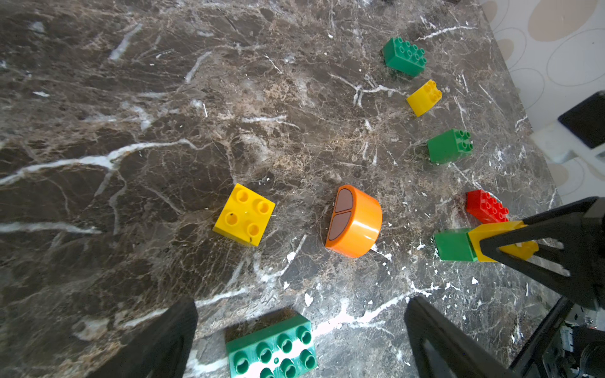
jaw alignment to the yellow square brick: 38 millimetres to the left, 8 millimetres up.
approach-axis distance from fingertips to the yellow square brick: 60 millimetres.
